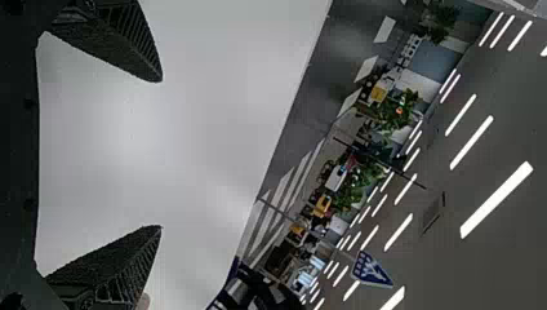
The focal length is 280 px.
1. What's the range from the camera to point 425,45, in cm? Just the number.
806.7
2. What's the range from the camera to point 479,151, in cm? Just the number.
467.2
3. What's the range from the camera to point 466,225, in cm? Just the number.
369.0
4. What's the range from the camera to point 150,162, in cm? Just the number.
28.6
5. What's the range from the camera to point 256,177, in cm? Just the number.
61.8
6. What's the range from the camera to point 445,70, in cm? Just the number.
794.1
